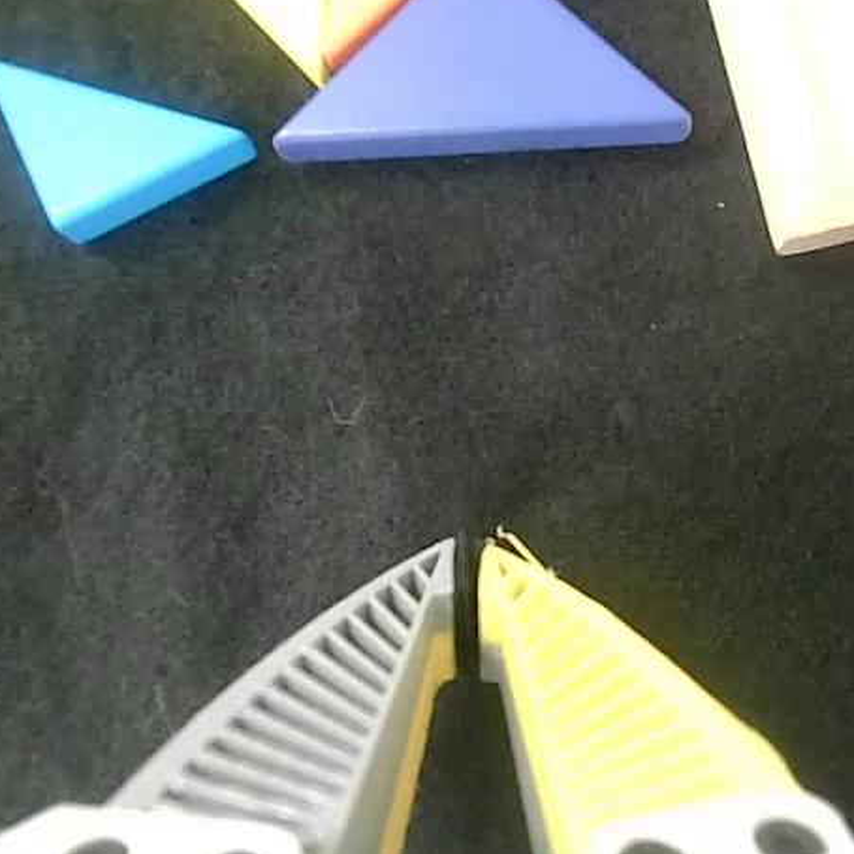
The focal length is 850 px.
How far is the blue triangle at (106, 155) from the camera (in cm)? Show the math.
Physical span ≈ 2.5 cm
Edge pixels: (81, 243), (123, 96)
Span in pixels = √((123 - 81)² + (243 - 96)²) = 153 px
Depth = focal length × physical span / span in pixels = 850 × 2.5 / 153 = 13.9 cm
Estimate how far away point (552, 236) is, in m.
0.140
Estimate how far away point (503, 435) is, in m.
0.138
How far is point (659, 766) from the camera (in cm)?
8.8
